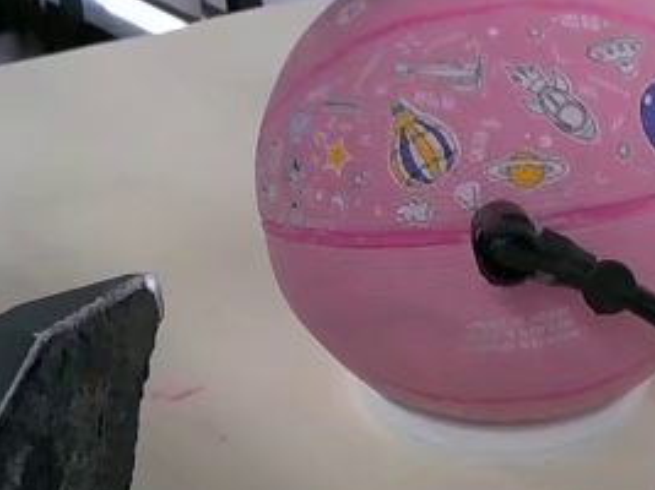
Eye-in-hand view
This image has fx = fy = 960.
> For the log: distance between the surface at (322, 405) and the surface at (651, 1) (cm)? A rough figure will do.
19 cm
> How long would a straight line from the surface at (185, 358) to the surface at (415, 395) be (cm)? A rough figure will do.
13 cm
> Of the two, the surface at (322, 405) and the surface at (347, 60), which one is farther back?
the surface at (322, 405)
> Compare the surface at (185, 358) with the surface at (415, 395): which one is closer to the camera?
the surface at (415, 395)
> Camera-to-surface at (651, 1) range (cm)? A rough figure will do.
29 cm
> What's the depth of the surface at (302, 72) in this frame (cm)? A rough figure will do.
31 cm
